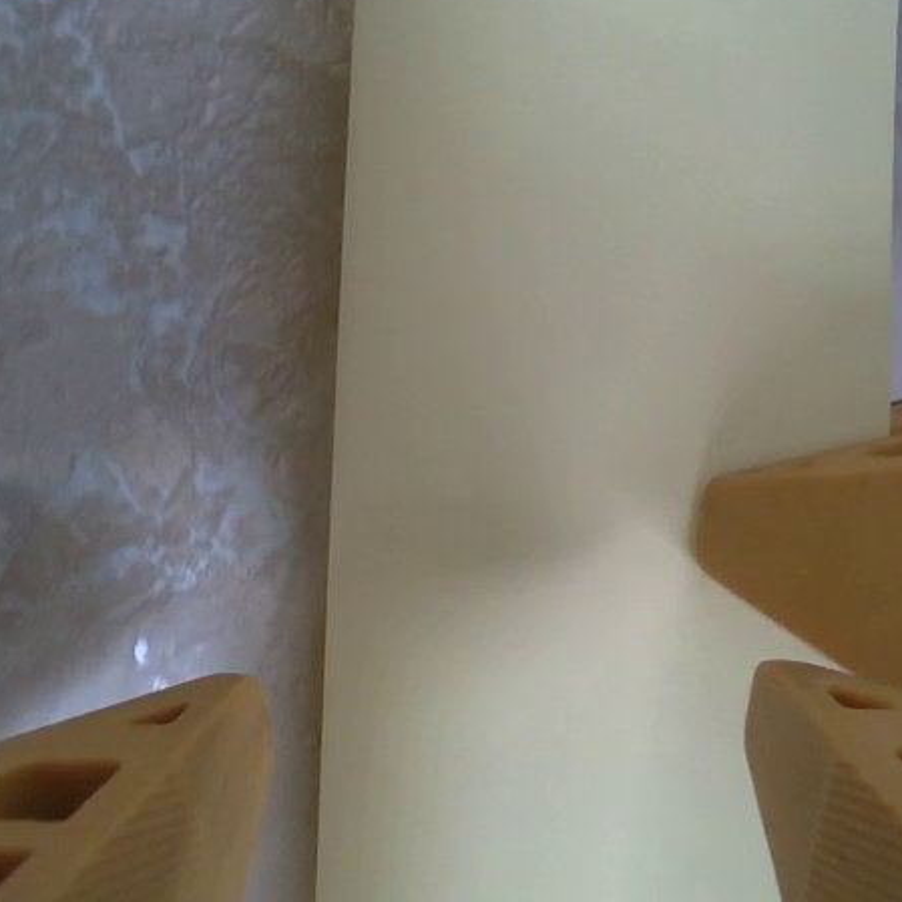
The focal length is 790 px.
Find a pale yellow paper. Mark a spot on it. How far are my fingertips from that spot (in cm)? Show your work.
Where the fingertips would meet: at (500, 700), depth ≈ 9.4 cm
Pale yellow paper: at (615, 268), depth ≈ 11.4 cm
Forward = object depth - fingertip depth = 11.4 - 9.4 = 2.0 cm
Right of the fingertips ≈ 1.7 cm
Down from the fingertips ≈ -5.6 cm
Total distance = √(forward² + right² + down²) = √(2.0² + 1.7² + (-5.6)²) = 6.2 cm
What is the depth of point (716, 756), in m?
0.13
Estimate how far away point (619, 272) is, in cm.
11.5
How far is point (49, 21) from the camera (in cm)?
8.9
